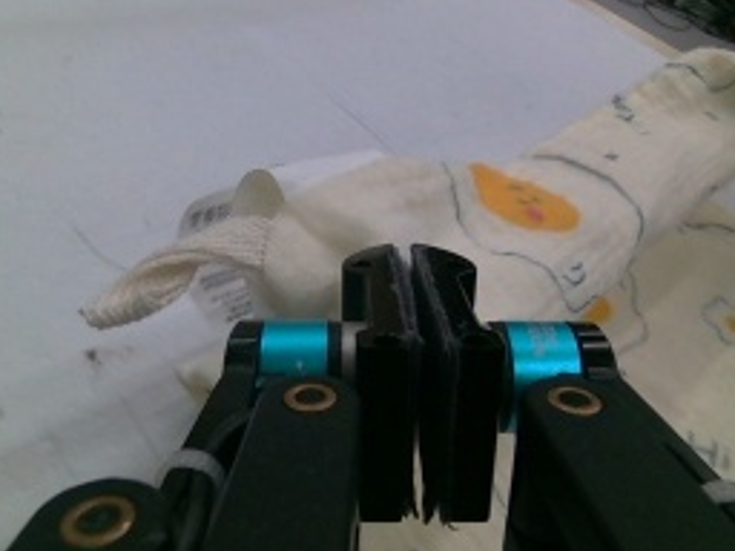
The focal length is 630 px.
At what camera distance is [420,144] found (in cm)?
30.2

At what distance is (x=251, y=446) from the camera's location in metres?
0.061

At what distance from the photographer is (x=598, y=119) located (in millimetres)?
243

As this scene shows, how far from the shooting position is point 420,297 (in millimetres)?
93

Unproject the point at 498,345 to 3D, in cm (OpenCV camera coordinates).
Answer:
(1.6, 0.9, 7.7)

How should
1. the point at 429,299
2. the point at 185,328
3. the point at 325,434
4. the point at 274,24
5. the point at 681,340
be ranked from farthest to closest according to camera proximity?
the point at 274,24
the point at 681,340
the point at 185,328
the point at 429,299
the point at 325,434

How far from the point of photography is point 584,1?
0.581 m

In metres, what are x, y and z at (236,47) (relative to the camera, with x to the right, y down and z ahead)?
(-0.068, -0.119, 0.321)

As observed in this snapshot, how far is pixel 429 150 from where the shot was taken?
0.984ft

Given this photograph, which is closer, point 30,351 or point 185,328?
point 30,351

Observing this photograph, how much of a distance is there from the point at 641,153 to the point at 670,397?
3.49 inches

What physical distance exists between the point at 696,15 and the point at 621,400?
368.3 centimetres

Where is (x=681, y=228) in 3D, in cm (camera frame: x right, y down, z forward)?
(15.7, -2.4, 31.6)

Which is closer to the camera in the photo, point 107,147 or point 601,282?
point 601,282

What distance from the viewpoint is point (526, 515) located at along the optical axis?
73mm

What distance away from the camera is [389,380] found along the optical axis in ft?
0.253

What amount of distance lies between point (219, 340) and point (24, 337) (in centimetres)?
5.4

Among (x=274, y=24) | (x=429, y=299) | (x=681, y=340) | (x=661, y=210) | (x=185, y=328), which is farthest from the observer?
(x=274, y=24)

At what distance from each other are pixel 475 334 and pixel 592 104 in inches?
14.06

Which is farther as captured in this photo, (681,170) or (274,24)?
(274,24)

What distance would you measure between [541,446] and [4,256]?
18.0 cm

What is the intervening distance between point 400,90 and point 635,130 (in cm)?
13.6

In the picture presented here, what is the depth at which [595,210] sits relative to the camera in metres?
0.199
